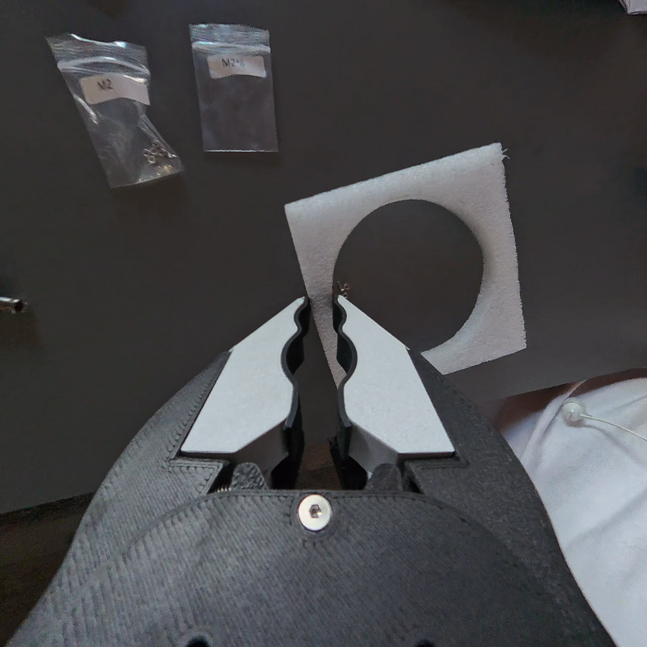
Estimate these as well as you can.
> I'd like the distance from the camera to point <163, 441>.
7 centimeters
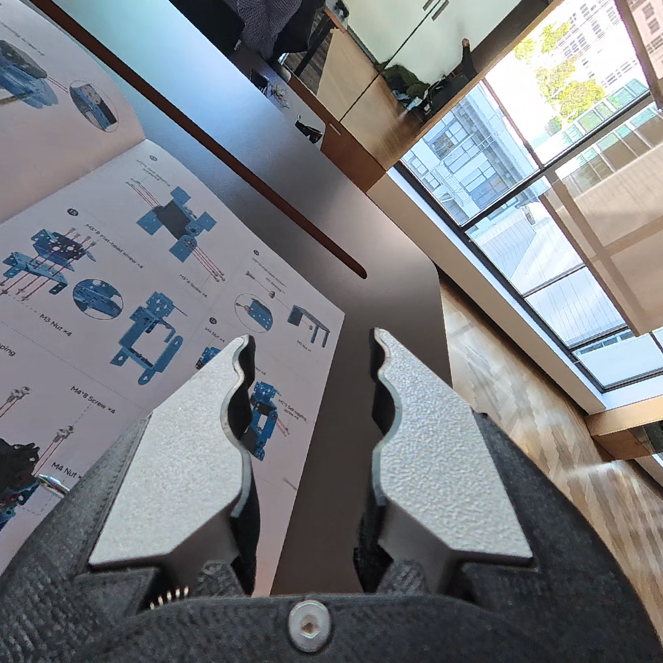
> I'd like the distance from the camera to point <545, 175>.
348 centimeters
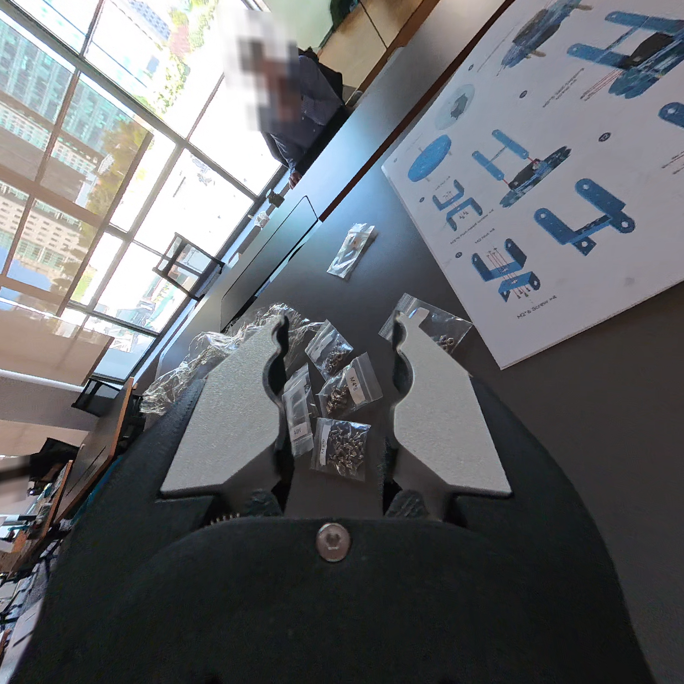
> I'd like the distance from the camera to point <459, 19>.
34 centimeters
